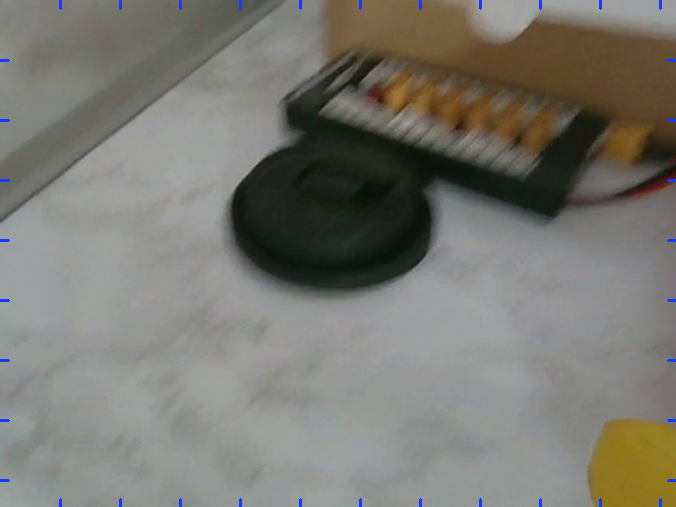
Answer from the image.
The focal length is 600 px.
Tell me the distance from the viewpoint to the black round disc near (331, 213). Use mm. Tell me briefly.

Maybe 249 millimeters.

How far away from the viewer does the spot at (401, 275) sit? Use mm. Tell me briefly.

239 millimeters, roughly.

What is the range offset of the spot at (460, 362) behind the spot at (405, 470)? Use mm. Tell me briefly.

The spot at (460, 362) is 29 millimeters farther back.

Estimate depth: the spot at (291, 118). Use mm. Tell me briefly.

About 312 millimeters.

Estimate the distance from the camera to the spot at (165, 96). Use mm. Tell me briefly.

Maybe 352 millimeters.

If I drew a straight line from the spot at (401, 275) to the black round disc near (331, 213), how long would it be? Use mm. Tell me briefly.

Roughly 38 millimeters in a straight line.

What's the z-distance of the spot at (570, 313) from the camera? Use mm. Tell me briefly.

About 227 millimeters from the camera.

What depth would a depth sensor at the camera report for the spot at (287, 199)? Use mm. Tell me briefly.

Maybe 254 millimeters.

